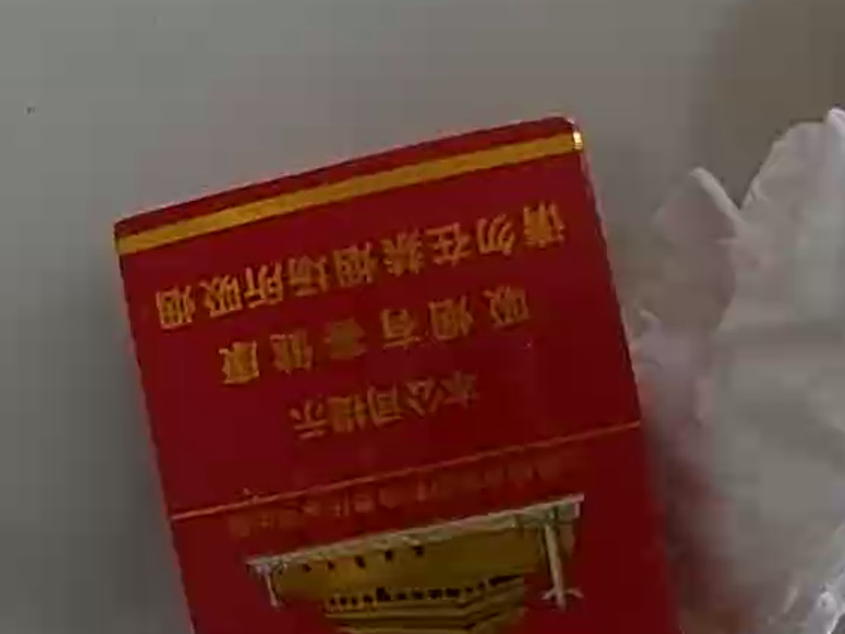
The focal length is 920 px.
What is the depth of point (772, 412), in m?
0.09
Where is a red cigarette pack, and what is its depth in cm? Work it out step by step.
Position in the image: (387, 376)
Edges: (181, 574), (648, 481)
Size in pixels = sqrt((648 - 181)^2 + (574 - 481)^2) = 476 px
Physical size: about 5.3 cm
Depth = focal length * physical size / size in pixels = 920 * 5.3 / 476 = 10.2 cm
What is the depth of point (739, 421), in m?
0.10
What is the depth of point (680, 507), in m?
0.10
